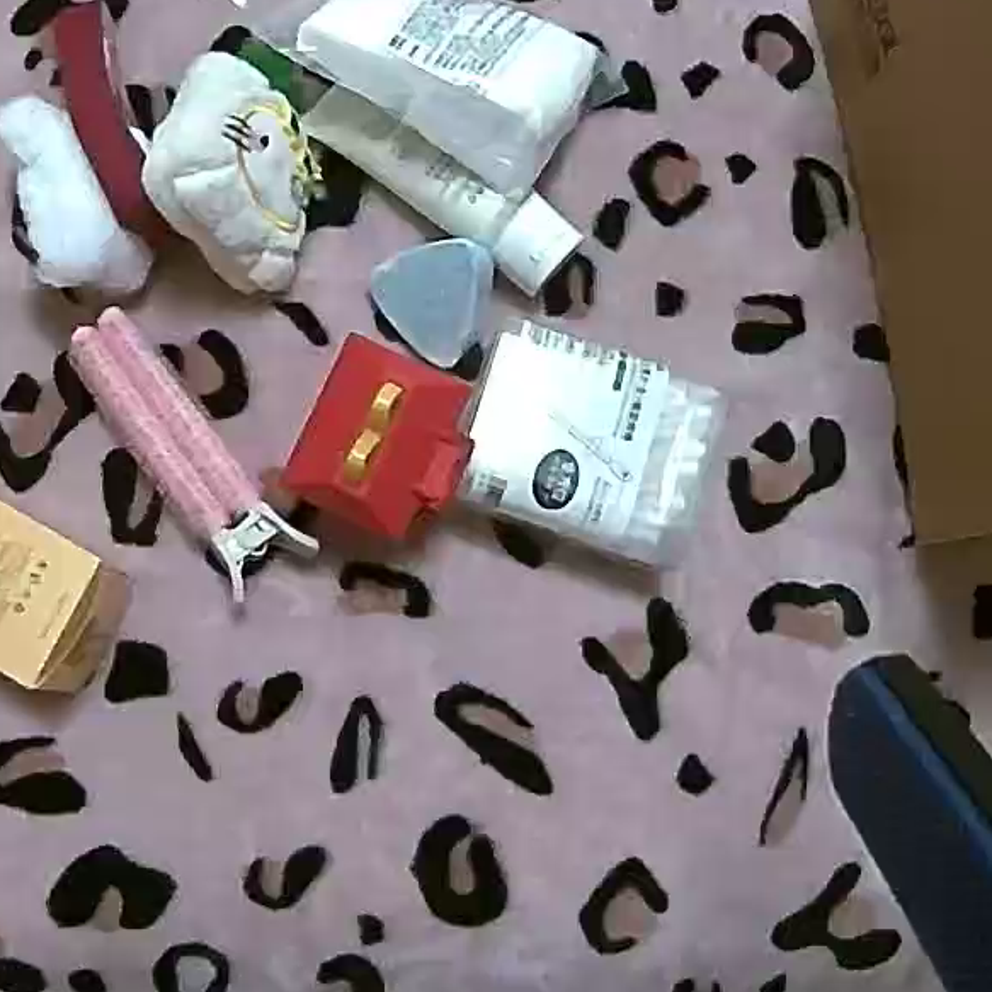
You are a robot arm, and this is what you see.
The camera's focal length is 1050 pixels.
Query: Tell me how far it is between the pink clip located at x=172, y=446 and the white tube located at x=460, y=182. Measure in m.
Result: 0.134 m.
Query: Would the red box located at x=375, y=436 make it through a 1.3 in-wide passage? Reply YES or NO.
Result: NO.
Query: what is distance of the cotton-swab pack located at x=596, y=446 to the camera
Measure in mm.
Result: 327 mm.
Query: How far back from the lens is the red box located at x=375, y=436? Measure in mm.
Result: 318 mm.
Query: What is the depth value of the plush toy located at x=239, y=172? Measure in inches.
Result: 13.2 in.
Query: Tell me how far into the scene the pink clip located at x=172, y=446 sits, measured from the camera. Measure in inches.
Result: 13.3 in.
